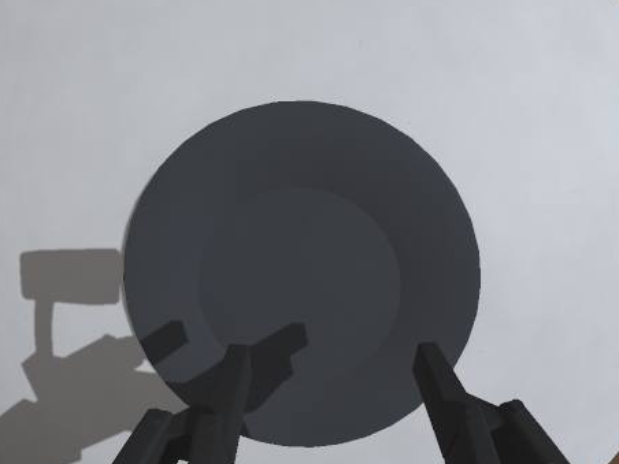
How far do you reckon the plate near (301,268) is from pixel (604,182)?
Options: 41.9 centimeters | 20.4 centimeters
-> 20.4 centimeters
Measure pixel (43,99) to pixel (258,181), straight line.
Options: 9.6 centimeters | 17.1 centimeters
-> 17.1 centimeters
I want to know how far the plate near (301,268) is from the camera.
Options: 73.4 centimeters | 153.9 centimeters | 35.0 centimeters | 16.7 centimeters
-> 16.7 centimeters
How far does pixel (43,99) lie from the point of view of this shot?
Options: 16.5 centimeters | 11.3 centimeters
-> 16.5 centimeters
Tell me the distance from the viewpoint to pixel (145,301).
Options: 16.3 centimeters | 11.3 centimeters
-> 16.3 centimeters
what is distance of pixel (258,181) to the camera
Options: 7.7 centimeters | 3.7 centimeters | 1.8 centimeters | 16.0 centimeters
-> 16.0 centimeters
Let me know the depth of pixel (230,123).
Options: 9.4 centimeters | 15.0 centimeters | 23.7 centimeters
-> 15.0 centimeters
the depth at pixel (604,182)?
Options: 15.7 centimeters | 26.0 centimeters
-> 15.7 centimeters
